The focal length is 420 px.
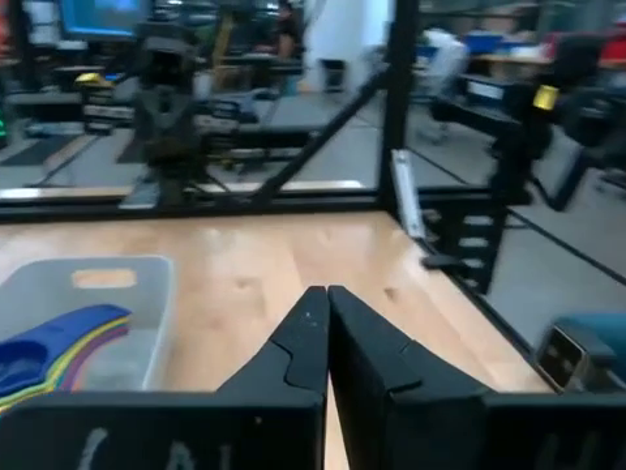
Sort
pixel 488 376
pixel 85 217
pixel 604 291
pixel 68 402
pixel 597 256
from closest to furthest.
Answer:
pixel 68 402 < pixel 488 376 < pixel 85 217 < pixel 604 291 < pixel 597 256

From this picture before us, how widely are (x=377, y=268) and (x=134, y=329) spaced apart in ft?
0.991

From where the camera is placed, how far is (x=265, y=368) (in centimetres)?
6.5

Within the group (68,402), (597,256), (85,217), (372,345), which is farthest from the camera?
(597,256)

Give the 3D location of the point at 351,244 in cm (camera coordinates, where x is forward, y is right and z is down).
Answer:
(61.4, 5.4, 1.4)

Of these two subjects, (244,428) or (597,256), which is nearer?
(244,428)

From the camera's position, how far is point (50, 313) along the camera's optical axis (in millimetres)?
372

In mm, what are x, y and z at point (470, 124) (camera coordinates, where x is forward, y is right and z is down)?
(873, 315, -222)

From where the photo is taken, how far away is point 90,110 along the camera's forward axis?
46.9 cm

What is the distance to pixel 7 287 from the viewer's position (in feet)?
1.085

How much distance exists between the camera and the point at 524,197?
0.783 m

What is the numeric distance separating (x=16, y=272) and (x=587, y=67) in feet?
2.538

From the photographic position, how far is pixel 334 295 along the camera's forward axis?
10.2cm

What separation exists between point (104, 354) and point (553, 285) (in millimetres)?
2251

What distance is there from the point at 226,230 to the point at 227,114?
0.194 m

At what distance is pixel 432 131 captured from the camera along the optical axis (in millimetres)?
5436

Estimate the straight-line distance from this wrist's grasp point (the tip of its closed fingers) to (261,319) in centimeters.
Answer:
33.9

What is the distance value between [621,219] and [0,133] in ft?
18.992

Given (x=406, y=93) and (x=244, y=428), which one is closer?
(x=244, y=428)

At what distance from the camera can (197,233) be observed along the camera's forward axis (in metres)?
0.631

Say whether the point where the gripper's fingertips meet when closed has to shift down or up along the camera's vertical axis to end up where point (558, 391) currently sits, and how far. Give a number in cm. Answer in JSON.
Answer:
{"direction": "down", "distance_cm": 10.8}

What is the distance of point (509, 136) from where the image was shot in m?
0.744

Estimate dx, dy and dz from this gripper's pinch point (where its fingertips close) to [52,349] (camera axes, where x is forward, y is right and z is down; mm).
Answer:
(160, -177, 56)

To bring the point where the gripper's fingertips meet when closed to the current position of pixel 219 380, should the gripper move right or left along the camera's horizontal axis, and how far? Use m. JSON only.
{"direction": "left", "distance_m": 0.083}

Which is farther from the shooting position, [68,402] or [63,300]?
[63,300]

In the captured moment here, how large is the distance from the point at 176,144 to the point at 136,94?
6.8 centimetres

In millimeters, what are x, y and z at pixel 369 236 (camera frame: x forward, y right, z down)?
(641, 84, 3)
